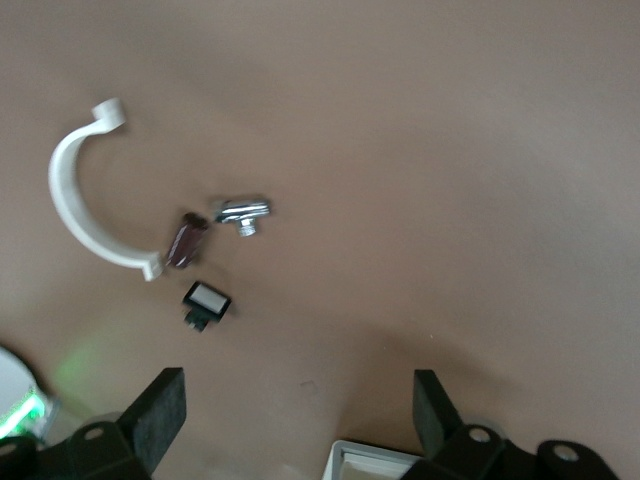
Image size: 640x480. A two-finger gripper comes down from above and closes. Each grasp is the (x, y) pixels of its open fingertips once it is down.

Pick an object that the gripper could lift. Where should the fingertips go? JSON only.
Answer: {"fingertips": [[170, 228], [209, 249]]}

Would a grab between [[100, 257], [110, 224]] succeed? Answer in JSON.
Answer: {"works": true}

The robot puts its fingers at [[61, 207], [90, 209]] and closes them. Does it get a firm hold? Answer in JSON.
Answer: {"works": true}

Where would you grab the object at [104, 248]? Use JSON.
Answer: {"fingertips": [[50, 196], [90, 196]]}

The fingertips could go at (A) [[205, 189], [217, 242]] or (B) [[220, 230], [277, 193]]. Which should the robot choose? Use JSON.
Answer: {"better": "B", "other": "slips"}

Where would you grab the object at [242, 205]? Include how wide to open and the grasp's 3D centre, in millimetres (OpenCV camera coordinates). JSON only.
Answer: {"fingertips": [[240, 190], [250, 239]], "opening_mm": 57, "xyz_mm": [-84, -31, 420]}

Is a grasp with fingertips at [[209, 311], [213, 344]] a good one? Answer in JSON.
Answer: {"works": false, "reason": "misses"}

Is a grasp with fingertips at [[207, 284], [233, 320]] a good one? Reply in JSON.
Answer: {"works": false, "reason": "slips"}

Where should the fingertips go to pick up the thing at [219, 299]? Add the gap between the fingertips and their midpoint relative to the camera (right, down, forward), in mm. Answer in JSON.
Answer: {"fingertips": [[186, 284], [233, 309]], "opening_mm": 64, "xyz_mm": [-138, 65, 473]}

